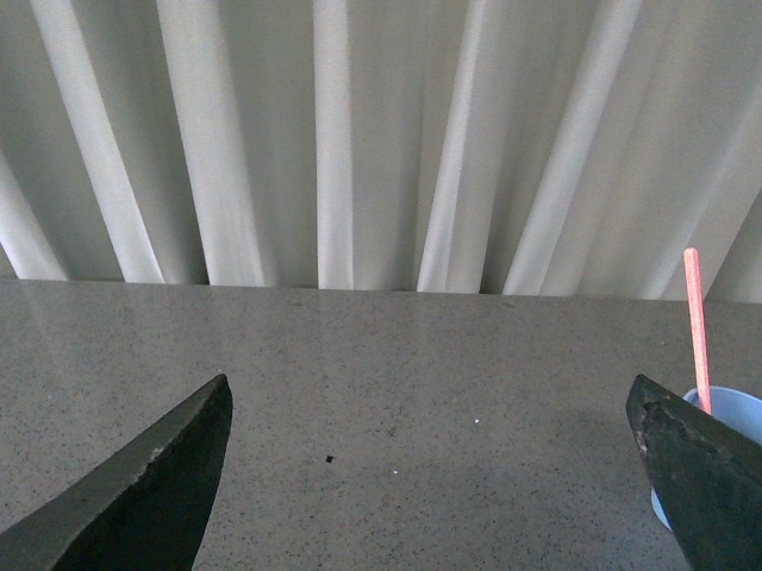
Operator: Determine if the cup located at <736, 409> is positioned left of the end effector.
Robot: no
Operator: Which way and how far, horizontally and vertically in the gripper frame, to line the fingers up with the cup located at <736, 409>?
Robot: 25.3 cm to the right, 17.8 cm down
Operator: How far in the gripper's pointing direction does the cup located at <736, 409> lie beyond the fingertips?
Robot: ~17.8 cm
